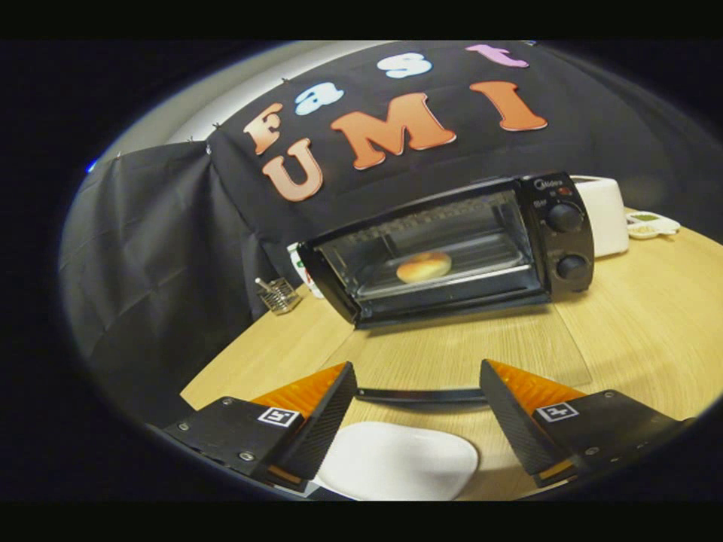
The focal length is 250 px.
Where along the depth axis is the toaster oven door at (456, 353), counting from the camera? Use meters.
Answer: approximately 0.256 m
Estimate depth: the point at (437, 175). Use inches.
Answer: approximately 30.4 in
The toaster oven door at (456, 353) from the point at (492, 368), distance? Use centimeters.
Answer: approximately 15.3 cm
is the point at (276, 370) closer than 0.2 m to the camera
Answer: no
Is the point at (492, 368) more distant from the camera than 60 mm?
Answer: yes
